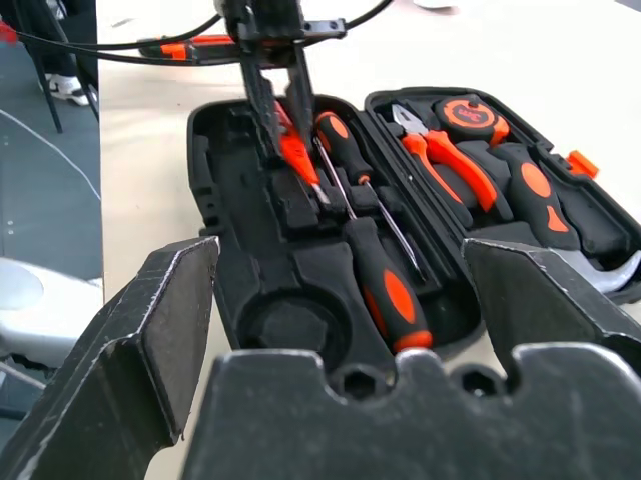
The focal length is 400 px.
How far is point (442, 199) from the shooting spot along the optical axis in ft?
0.878

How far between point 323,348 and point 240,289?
2.06 inches

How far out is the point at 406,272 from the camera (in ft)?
0.779

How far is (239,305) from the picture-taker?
20.1cm

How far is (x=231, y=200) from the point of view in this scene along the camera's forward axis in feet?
0.868

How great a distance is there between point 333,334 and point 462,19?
2.013ft

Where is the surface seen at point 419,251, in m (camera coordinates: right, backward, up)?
(0.063, -0.250, -0.010)

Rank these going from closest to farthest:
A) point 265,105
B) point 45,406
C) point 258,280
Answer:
point 45,406 → point 258,280 → point 265,105

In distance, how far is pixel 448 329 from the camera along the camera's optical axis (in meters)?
0.216

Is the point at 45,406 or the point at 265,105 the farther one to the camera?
the point at 265,105

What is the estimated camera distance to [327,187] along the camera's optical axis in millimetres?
272

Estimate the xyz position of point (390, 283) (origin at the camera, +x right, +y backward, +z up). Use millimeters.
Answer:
(40, -218, -26)

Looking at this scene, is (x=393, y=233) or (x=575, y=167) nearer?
(x=393, y=233)

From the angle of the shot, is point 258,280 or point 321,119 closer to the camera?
point 258,280

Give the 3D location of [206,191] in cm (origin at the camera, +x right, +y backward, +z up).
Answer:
(-7.0, -24.9, 2.8)

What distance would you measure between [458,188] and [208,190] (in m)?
0.179

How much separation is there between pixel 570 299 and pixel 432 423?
0.117ft

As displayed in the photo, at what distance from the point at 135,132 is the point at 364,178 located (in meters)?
0.193

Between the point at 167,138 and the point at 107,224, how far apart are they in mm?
99

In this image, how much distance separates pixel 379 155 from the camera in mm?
300

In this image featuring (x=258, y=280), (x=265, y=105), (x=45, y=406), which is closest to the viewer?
(x=45, y=406)

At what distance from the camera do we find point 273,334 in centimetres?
20.0

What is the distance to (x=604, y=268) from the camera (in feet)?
0.840
